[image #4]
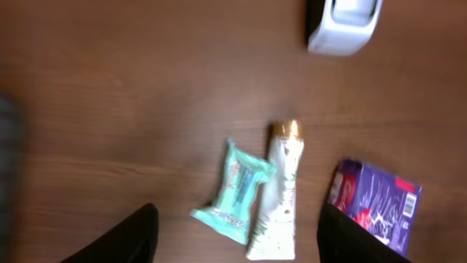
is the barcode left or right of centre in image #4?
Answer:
right
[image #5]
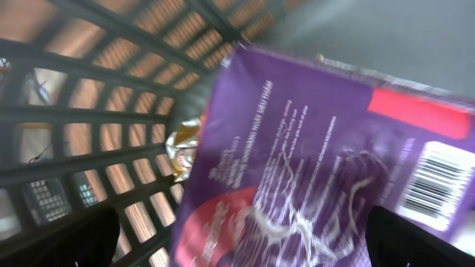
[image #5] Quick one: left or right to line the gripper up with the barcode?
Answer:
right
